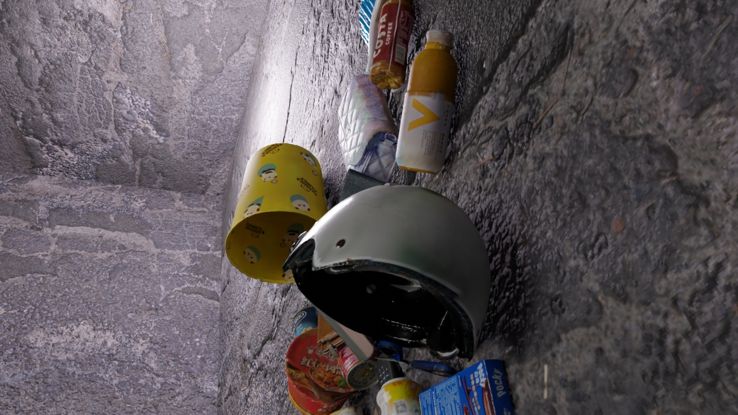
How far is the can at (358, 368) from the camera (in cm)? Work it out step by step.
Edges: (336, 347), (376, 383)
Real size: about 8.7 cm
Size in pixels = sqrt((376 - 336)^2 + (383 - 347)^2) = 54 px
Focal length: about 530 px
Depth = focal length * real size / size in pixels = 530 * 8.7 / 54 = 85.4 cm
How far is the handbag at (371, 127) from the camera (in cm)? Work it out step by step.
Edges: (367, 73), (367, 175)
Real size: about 17.9 cm
Size in pixels = 175 - 73 = 102 px
Depth = focal length * real size / size in pixels = 530 * 17.9 / 102 = 93.0 cm
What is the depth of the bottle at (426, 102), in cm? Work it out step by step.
Edges: (440, 30), (418, 172)
Real size: about 19.5 cm
Size in pixels = sqrt((440 - 418)^2 + (172 - 30)^2) = 144 px
Depth = focal length * real size / size in pixels = 530 * 19.5 / 144 = 71.8 cm
